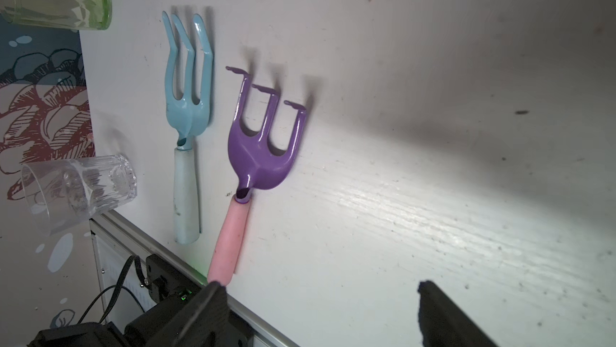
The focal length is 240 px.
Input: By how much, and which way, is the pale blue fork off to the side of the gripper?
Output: left by 131 mm
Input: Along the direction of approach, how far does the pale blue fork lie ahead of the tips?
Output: 168 mm
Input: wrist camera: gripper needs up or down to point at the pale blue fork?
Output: up
